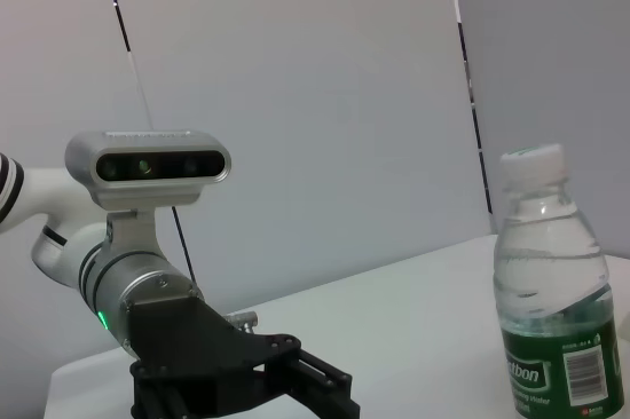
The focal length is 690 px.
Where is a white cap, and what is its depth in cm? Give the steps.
Location: (536, 166)
Endpoints: (530, 147), (538, 188)
Apparent size = √((538 - 530)² + (188 - 147)²) = 42 px
Physical size ≈ 2.1 cm
Depth = focal length · physical size / apparent size = 690 · 2.1 / 42 = 34.5 cm
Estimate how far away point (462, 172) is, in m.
0.903
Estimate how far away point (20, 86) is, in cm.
78.2
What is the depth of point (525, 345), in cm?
38.2
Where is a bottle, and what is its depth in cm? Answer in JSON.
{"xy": [552, 277], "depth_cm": 36.5}
